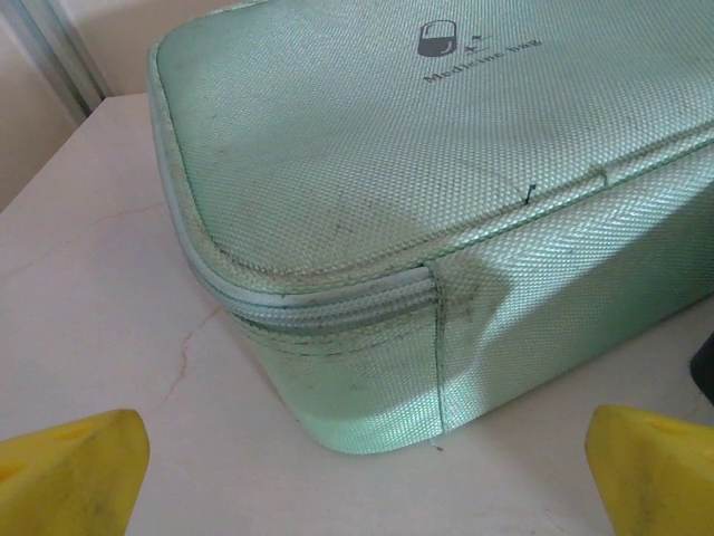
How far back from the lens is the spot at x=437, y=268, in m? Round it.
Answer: Estimated at 0.10 m.
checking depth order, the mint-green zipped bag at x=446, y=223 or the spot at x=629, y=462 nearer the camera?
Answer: The spot at x=629, y=462 is closer to the camera.
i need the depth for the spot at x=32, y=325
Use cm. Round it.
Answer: 23 cm.
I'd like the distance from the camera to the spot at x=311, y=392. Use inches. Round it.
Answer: The camera is 5 in from the spot at x=311, y=392.
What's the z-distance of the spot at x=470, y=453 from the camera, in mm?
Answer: Estimated at 152 mm.
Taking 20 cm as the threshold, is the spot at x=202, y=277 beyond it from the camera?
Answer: No
